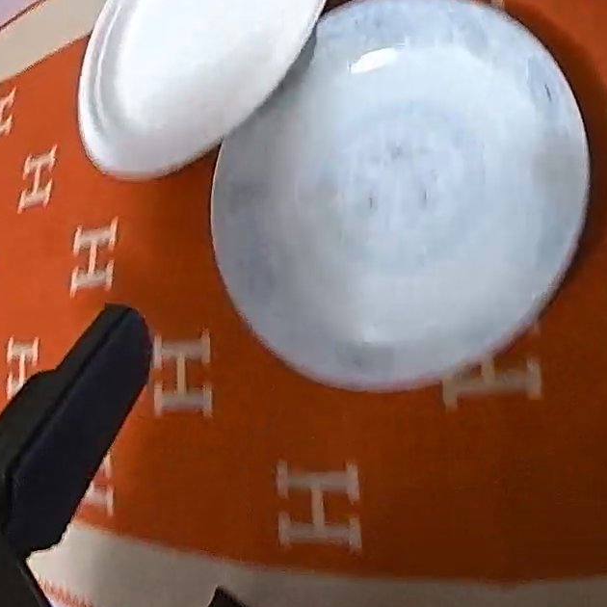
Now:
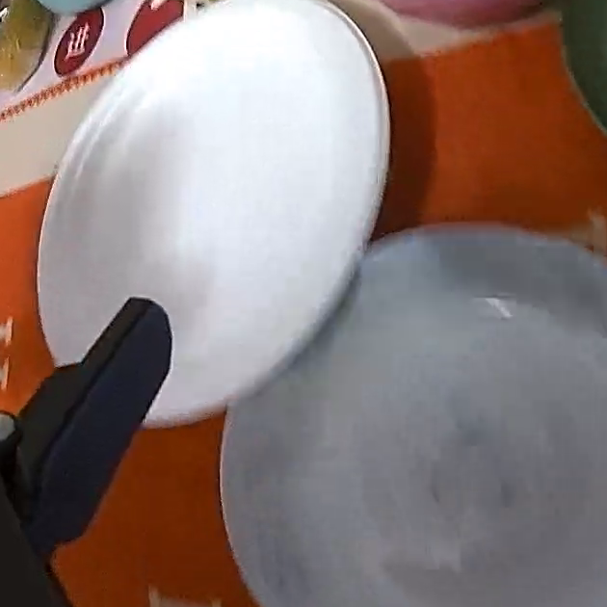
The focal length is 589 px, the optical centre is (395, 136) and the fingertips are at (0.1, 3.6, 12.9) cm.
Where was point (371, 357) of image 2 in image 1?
[323, 99]
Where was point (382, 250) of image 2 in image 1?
[331, 16]
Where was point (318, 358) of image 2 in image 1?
[285, 101]
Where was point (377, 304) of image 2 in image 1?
[328, 58]
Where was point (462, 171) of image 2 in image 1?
out of view
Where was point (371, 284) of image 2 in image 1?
[324, 43]
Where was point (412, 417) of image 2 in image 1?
[354, 143]
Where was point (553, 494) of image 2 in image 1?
[461, 193]
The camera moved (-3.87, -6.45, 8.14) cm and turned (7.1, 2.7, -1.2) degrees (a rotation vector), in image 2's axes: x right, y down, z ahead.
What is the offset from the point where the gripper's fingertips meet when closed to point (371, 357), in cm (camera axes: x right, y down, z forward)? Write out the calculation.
Match in image 1: (323, 99)
Lens distortion: small
With the camera's turn undone = (323, 99) rotated by (-7.1, -2.7, 1.2) degrees = (295, 170)
Parallax in y = 170 − 357 = -187 px
Pixels from centre = 170 − 136 = 34 px
Depth = (focal length × move down − pixels from centre × move ahead) ÷ parallax = (589 × (-6.45) − 34 × 8.14) ÷ (-187) = (-3799.05 − 276.76) ÷ (-187) = -4075.81 ÷ (-187) = 21.8 cm
Right of the camera ≈ -0.9 cm
Down from the camera ≈ 8.6 cm
From the fingertips = (right, down, depth) − fingertips = (-0.9, 8.6, 21.8) − (0.1, 3.6, 12.9) = (-1.0, 5.0, 8.9) cm
Would the fingertips close on that exact spot? no
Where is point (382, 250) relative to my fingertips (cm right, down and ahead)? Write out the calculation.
Match in image 1: (331, 16)
Lens distortion: small
With the camera's turn undone = (331, 16) rotated by (-7.1, -2.7, 1.2) degrees = (306, 88)
Parallax in y = 88 − 250 = -162 px
Pixels from centre = 88 − 136 = -48 px
Depth = (focal length × move down − pixels from centre × move ahead) ÷ parallax = (589 × (-6.45) − (-48) × 8.14) ÷ (-162) = (-3799.05 − (-390.72)) ÷ (-162) = -3408.33 ÷ (-162) = 21.0 cm
Right of the camera = (x − centre x) × depth ÷ focal length = (382 − 395) × 21.0 ÷ 589 = -0.5 cm
Down from the camera = (y − centre y) × depth ÷ focal length = (250 − 136) × 21.0 ÷ 589 = 4.1 cm
From the fingertips = (right, down, depth) − fingertips = (-0.5, 4.1, 21.0) − (0.1, 3.6, 12.9) = (-0.6, 0.5, 8.1) cm
Would the fingertips close on that exact spot? no
